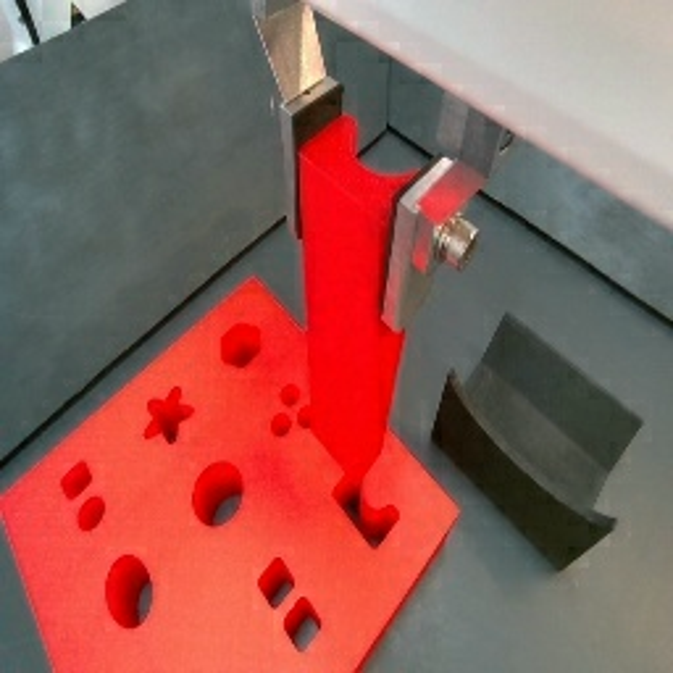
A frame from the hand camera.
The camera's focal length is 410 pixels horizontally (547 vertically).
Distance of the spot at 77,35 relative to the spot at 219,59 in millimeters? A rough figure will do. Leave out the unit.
129

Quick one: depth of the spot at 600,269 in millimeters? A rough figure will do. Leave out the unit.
423

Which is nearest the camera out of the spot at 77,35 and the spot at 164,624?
spot at 164,624

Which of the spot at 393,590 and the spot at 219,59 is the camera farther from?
spot at 219,59

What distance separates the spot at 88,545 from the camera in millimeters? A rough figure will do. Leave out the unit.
270

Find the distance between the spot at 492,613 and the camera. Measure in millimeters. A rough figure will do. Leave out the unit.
290

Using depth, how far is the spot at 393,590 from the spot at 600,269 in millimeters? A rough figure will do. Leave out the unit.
342

